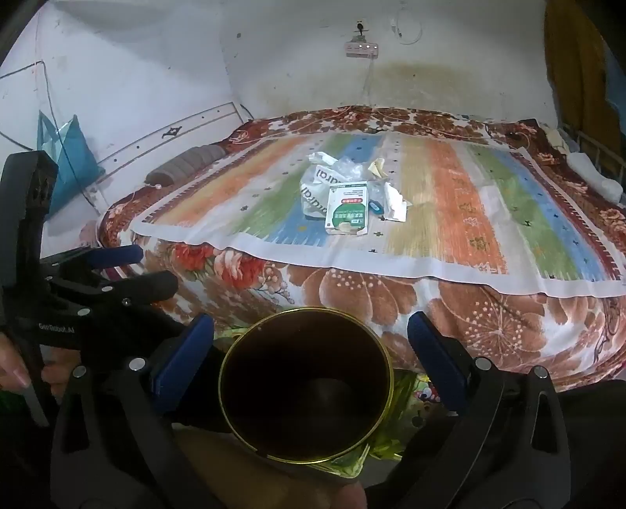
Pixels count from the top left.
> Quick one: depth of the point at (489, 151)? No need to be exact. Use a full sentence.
The point at (489, 151) lies at roughly 73 centimetres from the camera.
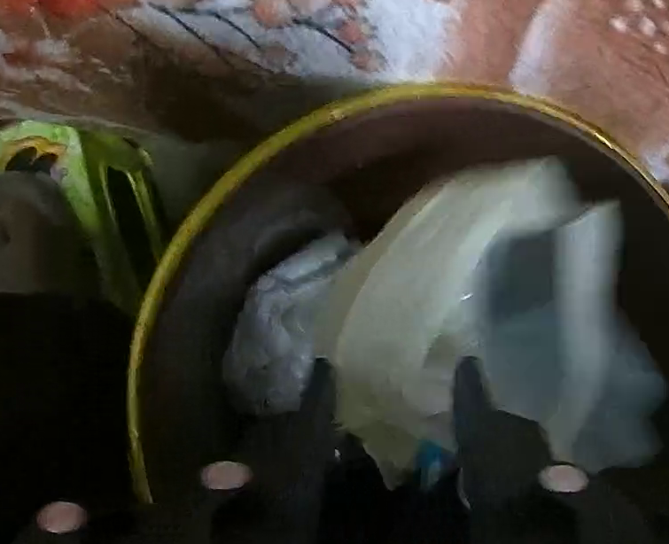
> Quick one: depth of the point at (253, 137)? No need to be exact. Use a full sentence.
The point at (253, 137) lies at roughly 23 centimetres from the camera.
